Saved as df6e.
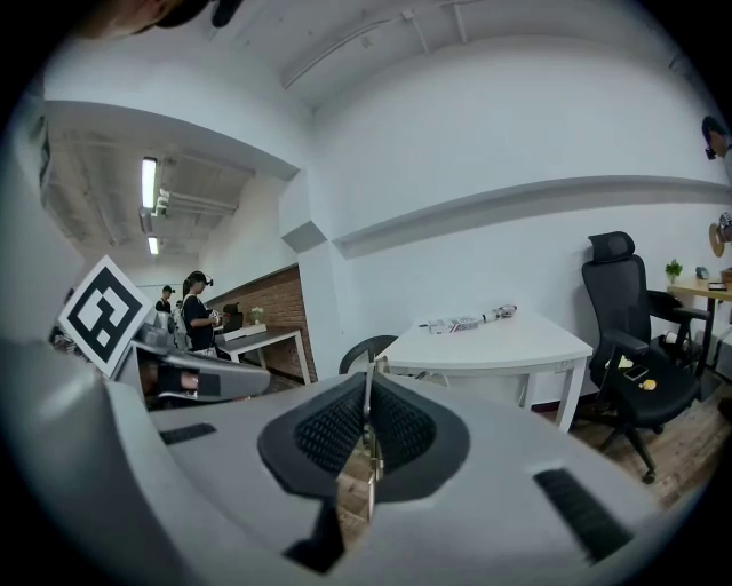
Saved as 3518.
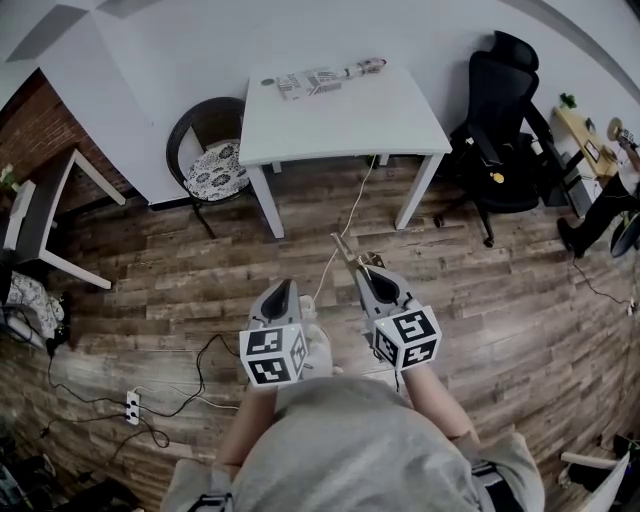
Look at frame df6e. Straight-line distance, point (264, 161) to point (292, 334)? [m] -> 1.65 m
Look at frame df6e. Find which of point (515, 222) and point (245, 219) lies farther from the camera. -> point (245, 219)
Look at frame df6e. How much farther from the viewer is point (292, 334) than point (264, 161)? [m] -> 0.62 m
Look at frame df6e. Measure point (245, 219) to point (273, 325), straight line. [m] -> 1.77 m
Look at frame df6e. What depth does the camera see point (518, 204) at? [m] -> 0.80 m
